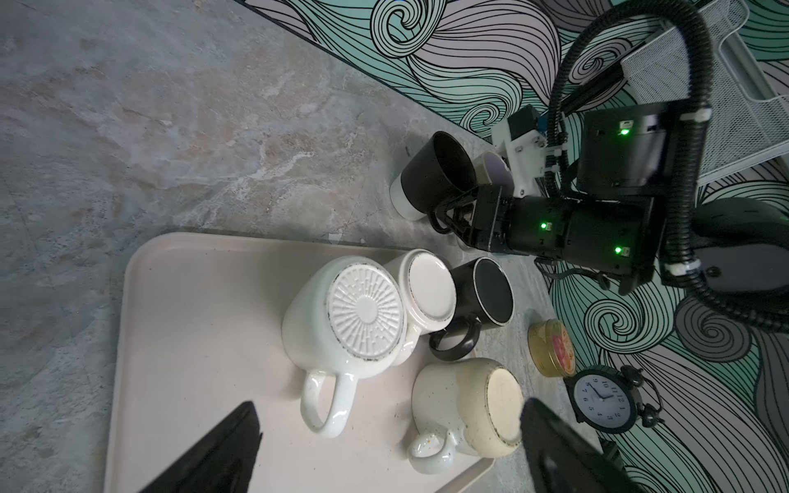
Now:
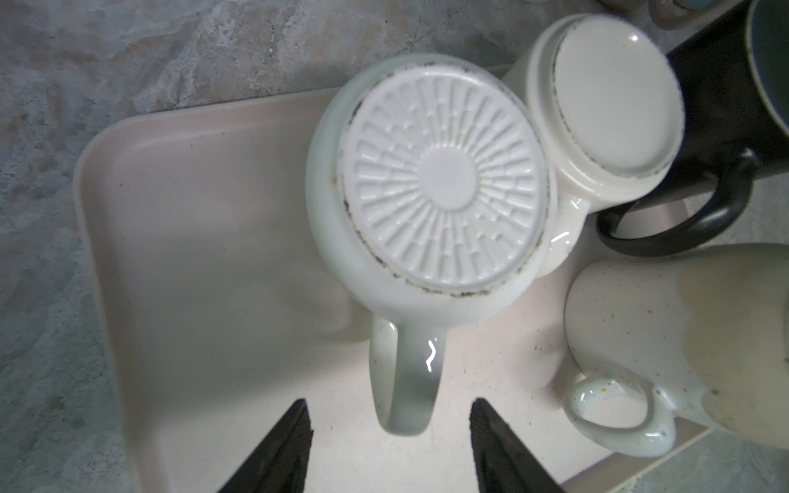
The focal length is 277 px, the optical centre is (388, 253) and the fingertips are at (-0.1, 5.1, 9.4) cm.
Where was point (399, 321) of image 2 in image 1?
[340, 369]
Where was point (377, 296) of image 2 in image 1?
[334, 355]
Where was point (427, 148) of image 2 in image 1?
[359, 296]
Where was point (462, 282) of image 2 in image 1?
[368, 354]
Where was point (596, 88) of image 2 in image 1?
[424, 281]
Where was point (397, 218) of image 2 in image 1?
[346, 323]
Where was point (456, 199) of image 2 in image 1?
[369, 318]
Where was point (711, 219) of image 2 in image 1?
[467, 343]
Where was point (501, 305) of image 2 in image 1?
[381, 368]
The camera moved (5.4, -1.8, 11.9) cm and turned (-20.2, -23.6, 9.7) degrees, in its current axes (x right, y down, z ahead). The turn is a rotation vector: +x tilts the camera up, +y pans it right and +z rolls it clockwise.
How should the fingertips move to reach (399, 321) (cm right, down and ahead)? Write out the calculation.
Same point in image 1: (340, 369)
Lens distortion: small
Without the rotation = (340, 369) rotated by (20.2, 23.6, -9.7) degrees = (467, 262)
Disparity in x = 467 − 399 = 68 px
Pixels from centre = 467 − 388 = 79 px
Depth = (focal length × move right − pixels from centre × move ahead) / disparity = (277 × 5.4 − 79 × 11.9) / 68 = (1495.8 − 940.1) / 68 = 555.7 / 68 = 8.2 cm
Right of the camera = (x − centre x) × depth / focal length = (399 − 388) × 8.2 / 277 = 0.3 cm
Down from the camera = (y − centre y) × depth / focal length = (321 − 253) × 8.2 / 277 = 2.0 cm
Offset = (right, down, depth) − fingertips = (0.3, 2.0, 8.2) − (-0.1, 5.1, 9.4) = (0.4, -3.1, -1.2) cm
Between the fingers? no
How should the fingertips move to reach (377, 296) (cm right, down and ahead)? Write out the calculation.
Same point in image 1: (334, 355)
Lens distortion: small
Without the rotation = (334, 355) rotated by (20.2, 23.6, -9.7) degrees = (459, 250)
Disparity in x = 459 − 377 = 82 px
Pixels from centre = 459 − 388 = 71 px
Depth = (focal length × move right − pixels from centre × move ahead) / disparity = (277 × 5.4 − 71 × 11.9) / 82 = (1495.8 − 844.9) / 82 = 650.9 / 82 = 7.9 cm
Right of the camera = (x − centre x) × depth / focal length = (377 − 388) × 7.9 / 277 = -0.3 cm
Down from the camera = (y − centre y) × depth / focal length = (296 − 253) × 7.9 / 277 = 1.2 cm
Offset = (right, down, depth) − fingertips = (-0.3, 1.2, 7.9) − (-0.1, 5.1, 9.4) = (-0.2, -3.9, -1.5) cm
Between the fingers? no
